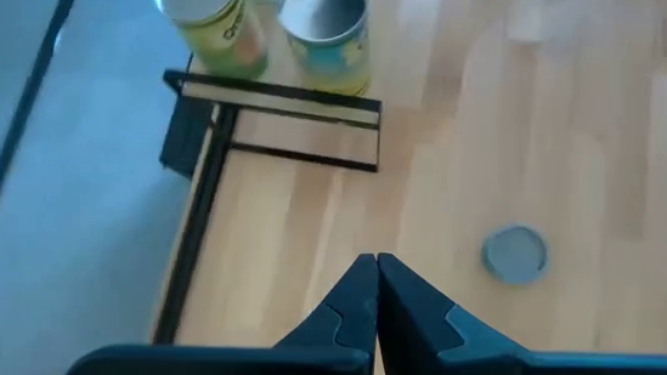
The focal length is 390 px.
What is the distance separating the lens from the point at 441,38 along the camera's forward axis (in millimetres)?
549

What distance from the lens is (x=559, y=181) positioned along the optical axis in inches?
18.90

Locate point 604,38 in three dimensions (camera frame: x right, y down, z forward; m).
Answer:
(0.363, -0.200, 0.525)

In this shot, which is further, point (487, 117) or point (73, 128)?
point (73, 128)

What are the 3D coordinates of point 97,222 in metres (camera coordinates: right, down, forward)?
(-0.859, 0.129, 1.425)

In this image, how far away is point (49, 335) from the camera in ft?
4.374

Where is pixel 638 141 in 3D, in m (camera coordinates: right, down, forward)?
(0.380, -0.057, 0.484)

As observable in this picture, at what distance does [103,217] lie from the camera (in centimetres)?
142.7

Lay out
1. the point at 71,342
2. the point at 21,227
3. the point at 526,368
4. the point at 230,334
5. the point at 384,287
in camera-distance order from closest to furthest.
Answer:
the point at 526,368, the point at 384,287, the point at 230,334, the point at 71,342, the point at 21,227

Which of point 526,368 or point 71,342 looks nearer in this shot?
point 526,368

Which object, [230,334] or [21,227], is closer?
[230,334]

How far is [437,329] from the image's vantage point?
6.3cm

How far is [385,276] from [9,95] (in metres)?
2.070

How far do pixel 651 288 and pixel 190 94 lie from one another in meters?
0.546

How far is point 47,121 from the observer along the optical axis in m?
1.562

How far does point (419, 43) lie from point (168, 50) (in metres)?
1.342

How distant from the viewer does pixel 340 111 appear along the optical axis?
1.138ft

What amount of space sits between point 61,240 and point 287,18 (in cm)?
151.3

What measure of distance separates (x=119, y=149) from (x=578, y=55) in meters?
1.496

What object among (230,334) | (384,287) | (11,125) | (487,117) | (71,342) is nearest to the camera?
(384,287)

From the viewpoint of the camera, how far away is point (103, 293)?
1353mm

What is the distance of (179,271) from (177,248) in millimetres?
28

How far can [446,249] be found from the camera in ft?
1.548
